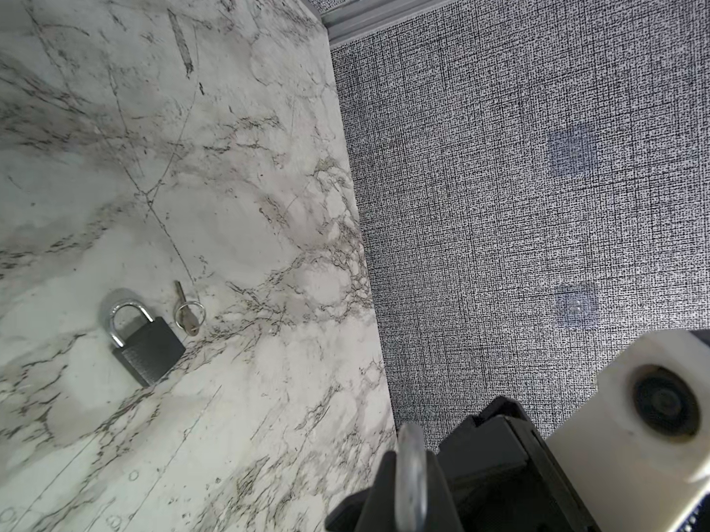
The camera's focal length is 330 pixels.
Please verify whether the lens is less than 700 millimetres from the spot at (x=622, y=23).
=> yep
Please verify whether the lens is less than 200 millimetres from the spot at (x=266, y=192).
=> nope
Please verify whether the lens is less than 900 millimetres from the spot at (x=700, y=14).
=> yep
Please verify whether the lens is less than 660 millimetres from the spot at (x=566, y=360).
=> yep
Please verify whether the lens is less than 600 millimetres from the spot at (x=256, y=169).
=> yep
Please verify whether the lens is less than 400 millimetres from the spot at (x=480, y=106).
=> nope
